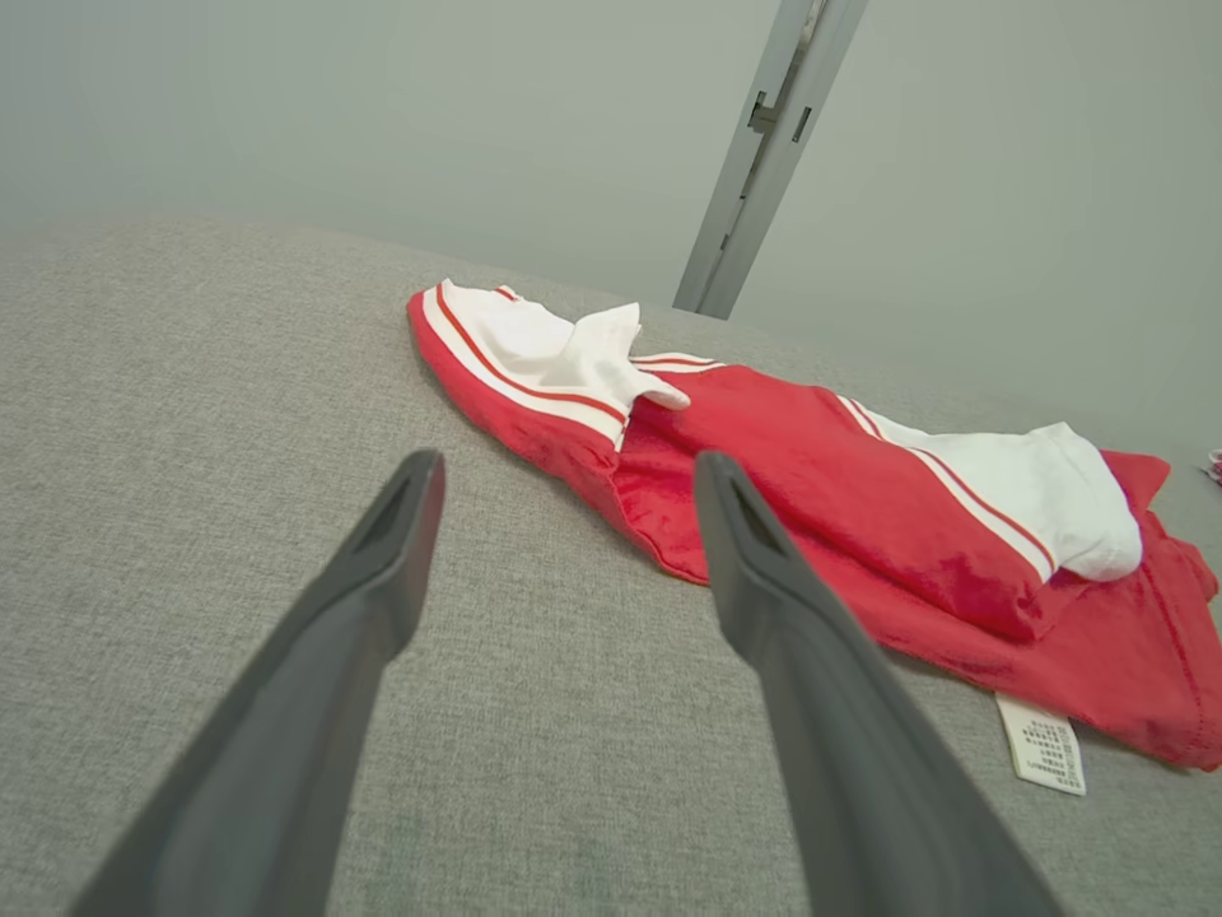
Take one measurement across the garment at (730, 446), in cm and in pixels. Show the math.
Actual span ≈ 35.8 cm
Edges: (413, 327), (1215, 629)
Span in pixels = √((1215 − 413)² + (629 − 327)²) = 857 px
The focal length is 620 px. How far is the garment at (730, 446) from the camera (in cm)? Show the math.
Distance = focal length × actual span ÷ span in pixels = 620 × 35.8 ÷ 857 = 25.9 cm
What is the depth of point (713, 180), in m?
0.689
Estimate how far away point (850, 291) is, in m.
0.758
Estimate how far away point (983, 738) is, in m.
0.210
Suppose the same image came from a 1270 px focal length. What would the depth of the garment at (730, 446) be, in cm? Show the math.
Distance = focal length × actual span ÷ span in pixels = 1270 × 35.8 ÷ 857 = 53.1 cm
